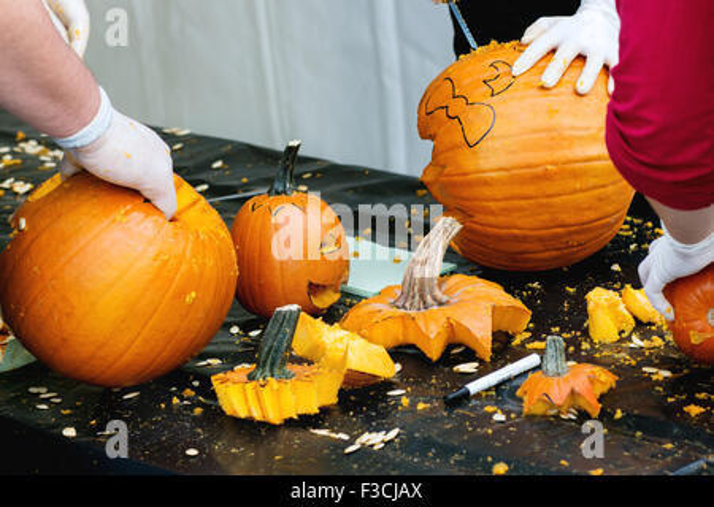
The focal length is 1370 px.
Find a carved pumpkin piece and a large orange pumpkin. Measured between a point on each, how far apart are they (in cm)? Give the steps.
Carved pumpkin piece: pixel (437, 306), depth: about 173.4 cm
Large orange pumpkin: pixel (521, 162), depth: about 184.5 cm
Gap in the image plane: about 22.4 cm
Depth gap = 184.5 - 173.4 = 11.1 cm
Total distance = sqrt(gap in the image plane^2 + depth gap^2) = sqrt(22.4^2 + 11.1^2) = 25.0 cm
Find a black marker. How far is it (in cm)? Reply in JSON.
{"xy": [494, 377], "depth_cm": 160.1}
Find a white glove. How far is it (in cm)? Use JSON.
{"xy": [122, 156], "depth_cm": 154.2}
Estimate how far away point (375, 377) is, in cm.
162.9
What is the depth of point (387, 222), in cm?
221.2
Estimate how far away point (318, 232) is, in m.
1.837
